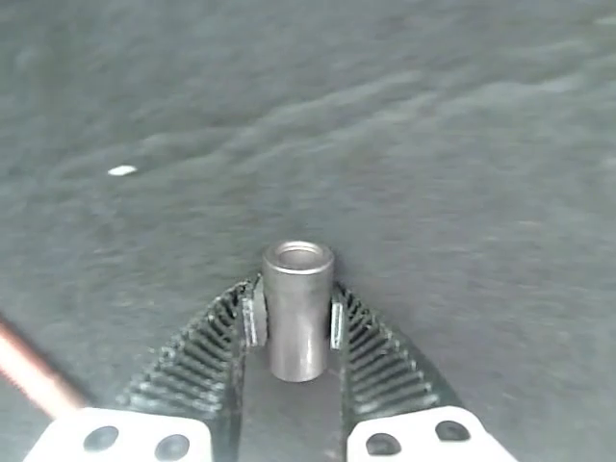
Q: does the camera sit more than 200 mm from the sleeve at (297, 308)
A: No
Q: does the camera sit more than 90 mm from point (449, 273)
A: Yes
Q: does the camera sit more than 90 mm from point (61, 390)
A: Yes
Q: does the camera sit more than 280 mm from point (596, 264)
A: No
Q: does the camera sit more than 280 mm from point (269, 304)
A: No
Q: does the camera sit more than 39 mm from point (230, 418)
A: Yes
